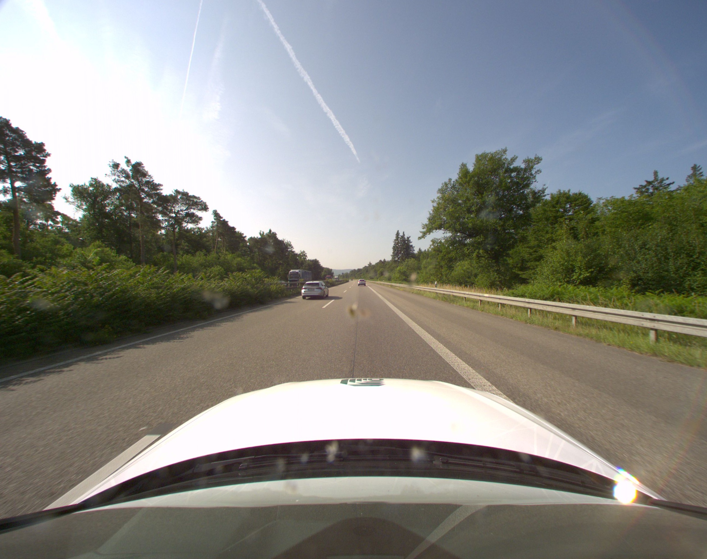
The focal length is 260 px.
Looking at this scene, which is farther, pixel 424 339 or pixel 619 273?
pixel 619 273

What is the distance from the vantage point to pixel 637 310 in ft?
23.3

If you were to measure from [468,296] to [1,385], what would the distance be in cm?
1516

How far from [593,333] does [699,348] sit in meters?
1.66

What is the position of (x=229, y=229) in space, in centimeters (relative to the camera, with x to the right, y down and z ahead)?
(-3507, -1291, 7185)

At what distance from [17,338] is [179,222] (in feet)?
162

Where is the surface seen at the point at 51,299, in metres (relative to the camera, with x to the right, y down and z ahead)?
(-7.06, 0.49, 6.08)

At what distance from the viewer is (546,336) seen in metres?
6.99

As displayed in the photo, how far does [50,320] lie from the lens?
5837mm

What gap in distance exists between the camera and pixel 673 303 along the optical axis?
6.10m

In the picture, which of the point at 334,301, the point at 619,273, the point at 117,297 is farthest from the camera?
the point at 334,301

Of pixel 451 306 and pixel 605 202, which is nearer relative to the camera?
pixel 451 306

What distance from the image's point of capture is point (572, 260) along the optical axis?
12086mm

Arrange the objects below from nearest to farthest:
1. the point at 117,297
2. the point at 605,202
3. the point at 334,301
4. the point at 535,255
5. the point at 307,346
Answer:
1. the point at 307,346
2. the point at 117,297
3. the point at 334,301
4. the point at 535,255
5. the point at 605,202

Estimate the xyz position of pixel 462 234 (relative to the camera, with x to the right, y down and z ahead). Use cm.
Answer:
(1376, -564, 3503)

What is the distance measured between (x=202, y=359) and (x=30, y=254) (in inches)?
1716

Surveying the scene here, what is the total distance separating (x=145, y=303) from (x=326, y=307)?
325 inches

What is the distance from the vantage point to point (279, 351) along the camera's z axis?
5.75 m

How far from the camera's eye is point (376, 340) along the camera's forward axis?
262 inches

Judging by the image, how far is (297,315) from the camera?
1159 centimetres

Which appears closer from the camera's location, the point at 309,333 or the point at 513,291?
the point at 309,333

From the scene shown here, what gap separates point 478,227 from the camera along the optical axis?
28289mm

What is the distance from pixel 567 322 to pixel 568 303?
1.98 meters
